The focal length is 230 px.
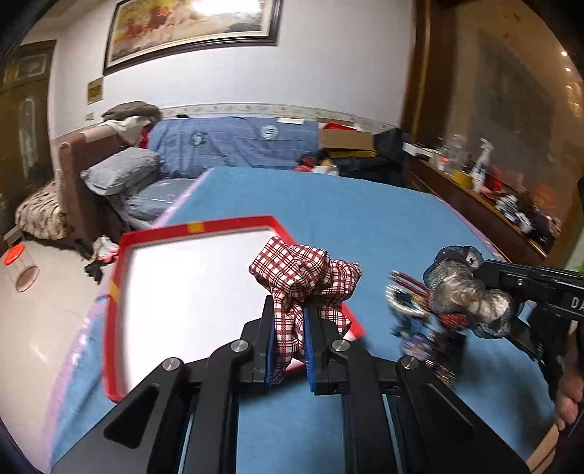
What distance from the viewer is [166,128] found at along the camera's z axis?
1.523m

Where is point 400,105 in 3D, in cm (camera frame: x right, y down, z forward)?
(100.9, -126.7, 158.1)

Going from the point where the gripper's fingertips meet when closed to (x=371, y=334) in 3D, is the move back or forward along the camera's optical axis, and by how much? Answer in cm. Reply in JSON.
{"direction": "forward", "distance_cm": 12.0}

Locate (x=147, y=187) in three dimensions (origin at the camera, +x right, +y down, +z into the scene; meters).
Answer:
(-1.064, -0.421, 1.386)

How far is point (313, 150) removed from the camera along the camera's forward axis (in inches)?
61.90

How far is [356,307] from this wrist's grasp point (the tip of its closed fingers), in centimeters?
18.7

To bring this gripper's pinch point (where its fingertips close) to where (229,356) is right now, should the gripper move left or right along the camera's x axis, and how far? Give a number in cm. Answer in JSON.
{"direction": "left", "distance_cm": 2.2}

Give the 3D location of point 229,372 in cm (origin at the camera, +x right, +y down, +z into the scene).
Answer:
(-2.0, 4.2, 6.3)

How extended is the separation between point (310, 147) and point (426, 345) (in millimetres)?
1598

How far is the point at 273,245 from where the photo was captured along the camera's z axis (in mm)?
119

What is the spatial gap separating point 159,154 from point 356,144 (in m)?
1.533

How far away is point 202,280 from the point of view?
0.280m

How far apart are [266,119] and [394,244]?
158.4 cm

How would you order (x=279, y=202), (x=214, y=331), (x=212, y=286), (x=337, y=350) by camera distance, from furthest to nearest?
(x=279, y=202) → (x=212, y=286) → (x=214, y=331) → (x=337, y=350)

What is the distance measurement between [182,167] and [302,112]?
109.9 cm

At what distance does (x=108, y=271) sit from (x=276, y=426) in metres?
1.662

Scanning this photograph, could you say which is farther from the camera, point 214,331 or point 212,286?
point 212,286

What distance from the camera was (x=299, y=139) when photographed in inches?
61.54

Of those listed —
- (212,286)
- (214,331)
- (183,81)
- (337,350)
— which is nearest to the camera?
(337,350)

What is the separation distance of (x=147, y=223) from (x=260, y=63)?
1.562 m

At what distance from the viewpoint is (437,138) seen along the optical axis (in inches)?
48.22

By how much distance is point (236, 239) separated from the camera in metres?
0.369

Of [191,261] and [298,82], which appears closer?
[191,261]

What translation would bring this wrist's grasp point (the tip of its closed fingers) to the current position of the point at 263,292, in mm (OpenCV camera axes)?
(-35, 28, 152)

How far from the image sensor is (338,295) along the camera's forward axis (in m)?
0.125

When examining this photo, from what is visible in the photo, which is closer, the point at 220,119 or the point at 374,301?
the point at 374,301

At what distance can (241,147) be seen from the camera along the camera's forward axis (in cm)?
156.5
